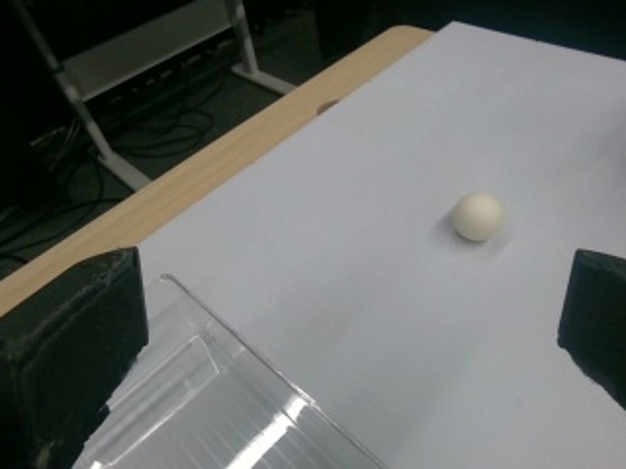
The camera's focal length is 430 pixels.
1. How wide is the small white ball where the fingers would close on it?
4.1 cm
